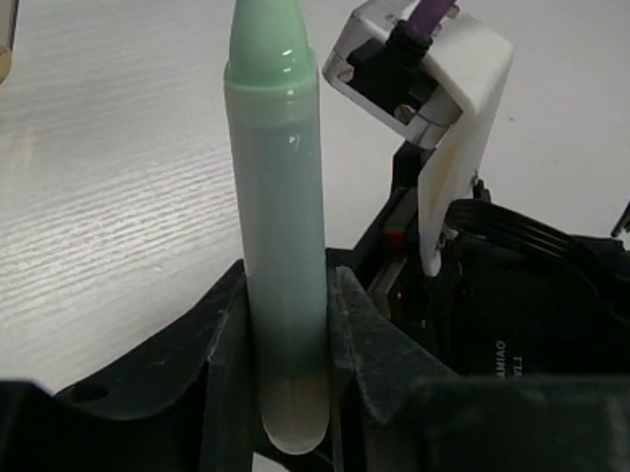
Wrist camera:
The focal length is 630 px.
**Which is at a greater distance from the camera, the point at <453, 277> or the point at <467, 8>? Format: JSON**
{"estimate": "point at <467, 8>"}

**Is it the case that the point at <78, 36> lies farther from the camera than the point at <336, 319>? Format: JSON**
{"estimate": true}

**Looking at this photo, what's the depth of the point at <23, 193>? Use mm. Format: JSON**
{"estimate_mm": 273}

